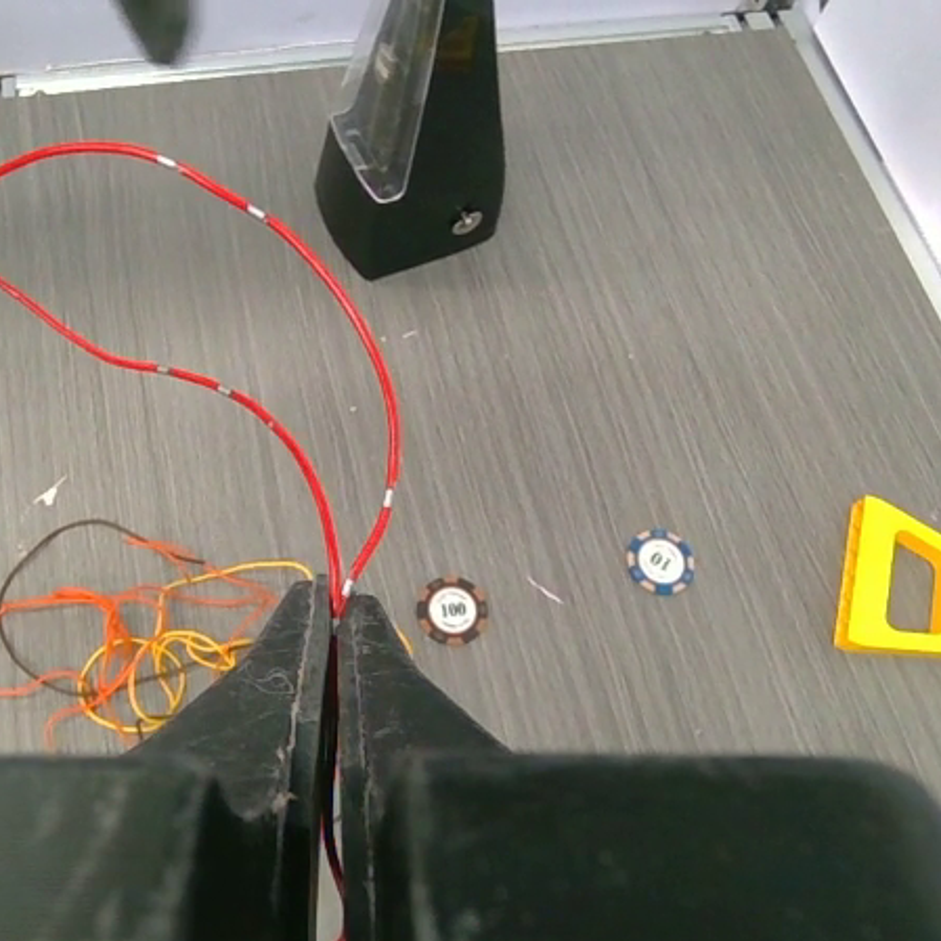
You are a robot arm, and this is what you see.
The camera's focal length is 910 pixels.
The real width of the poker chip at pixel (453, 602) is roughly 4.0 centimetres.
